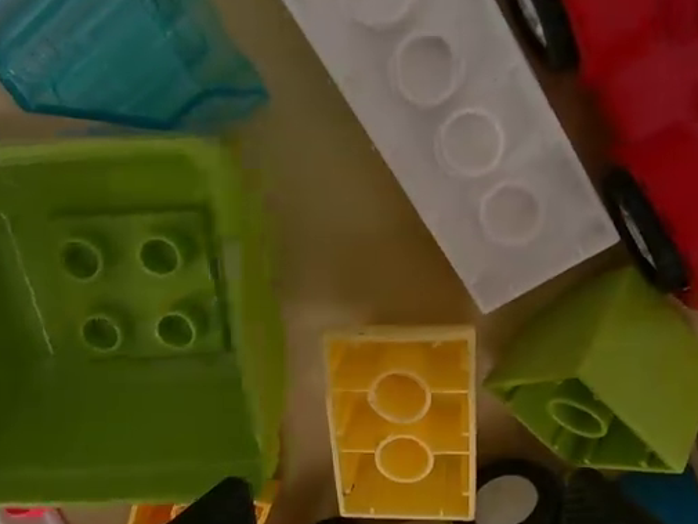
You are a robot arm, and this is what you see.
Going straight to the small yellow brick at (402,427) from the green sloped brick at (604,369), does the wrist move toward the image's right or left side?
left
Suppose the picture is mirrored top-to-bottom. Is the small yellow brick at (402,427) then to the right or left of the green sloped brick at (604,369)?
left
